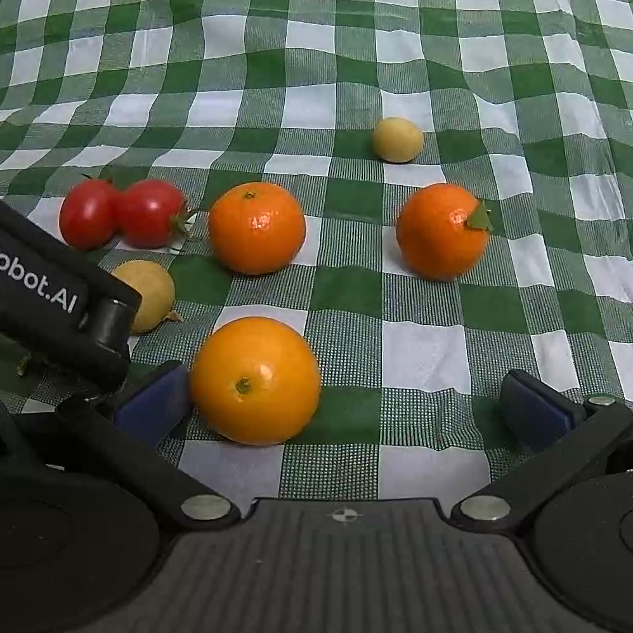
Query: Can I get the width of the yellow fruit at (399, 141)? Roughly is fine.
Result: 3 cm
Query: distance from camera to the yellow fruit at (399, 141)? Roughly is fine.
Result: 25 cm
